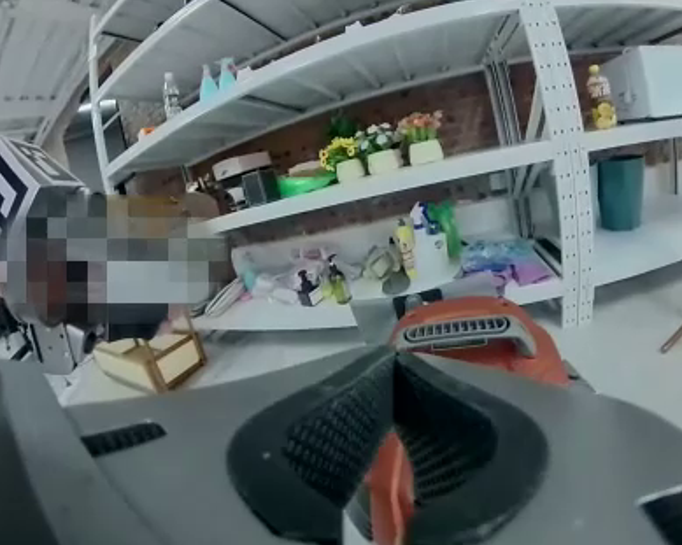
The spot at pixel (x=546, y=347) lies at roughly 225 mm from the camera.
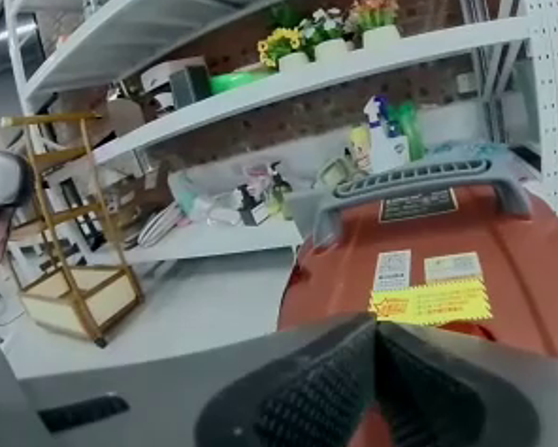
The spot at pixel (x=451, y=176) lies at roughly 146 mm from the camera.
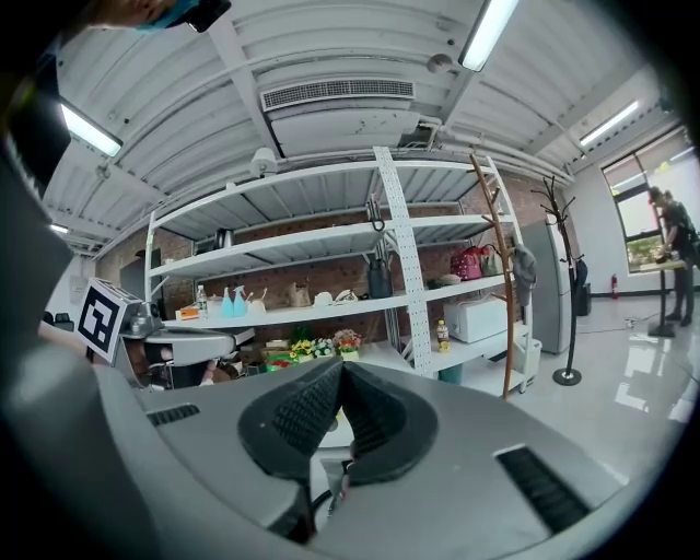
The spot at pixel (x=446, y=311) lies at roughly 1184 mm from the camera.
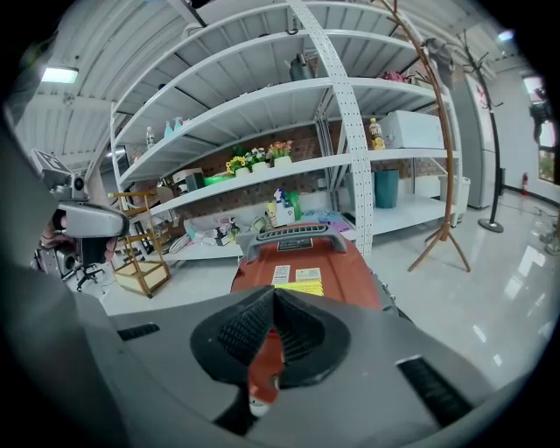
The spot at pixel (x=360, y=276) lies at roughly 144 mm from the camera.
